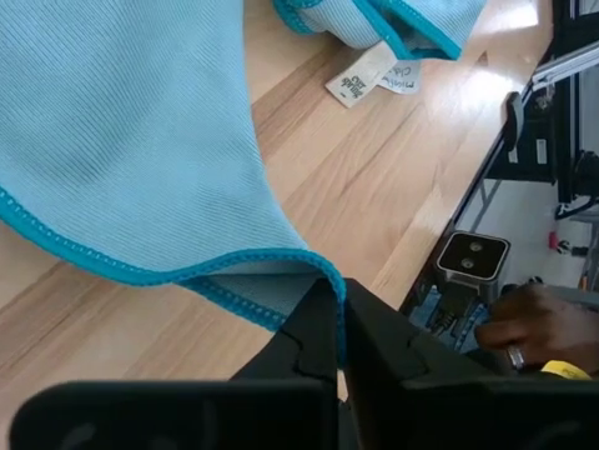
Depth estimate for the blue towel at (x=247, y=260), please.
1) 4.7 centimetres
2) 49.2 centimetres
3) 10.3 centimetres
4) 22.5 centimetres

3)

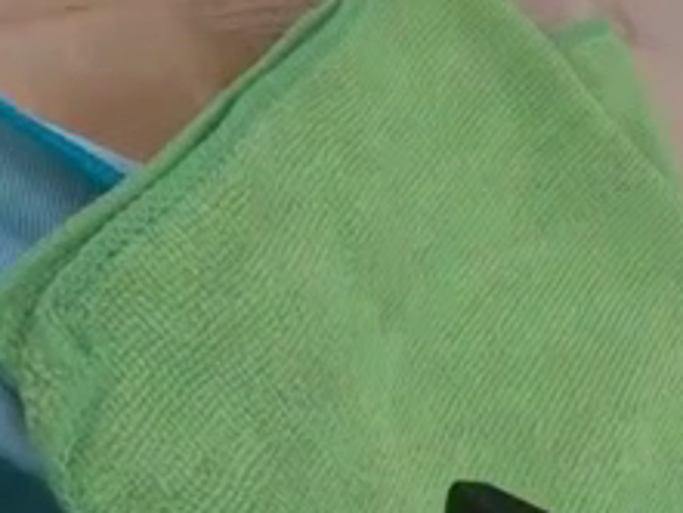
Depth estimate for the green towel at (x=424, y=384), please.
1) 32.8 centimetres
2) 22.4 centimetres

2)

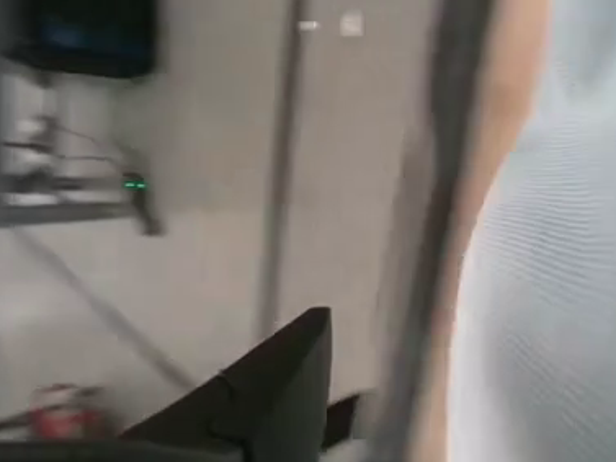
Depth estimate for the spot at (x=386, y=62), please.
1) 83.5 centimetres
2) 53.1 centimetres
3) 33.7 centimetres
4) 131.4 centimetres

4)

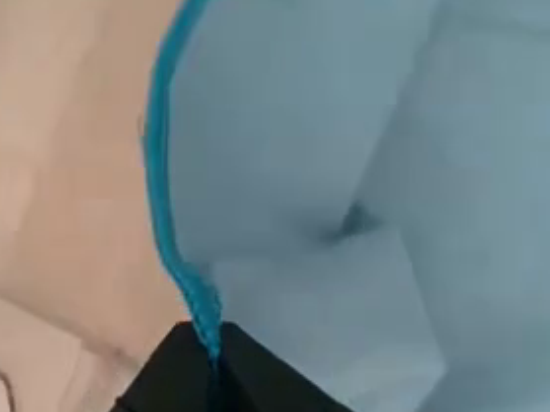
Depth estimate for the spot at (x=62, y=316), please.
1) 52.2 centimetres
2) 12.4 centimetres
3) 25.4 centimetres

3)

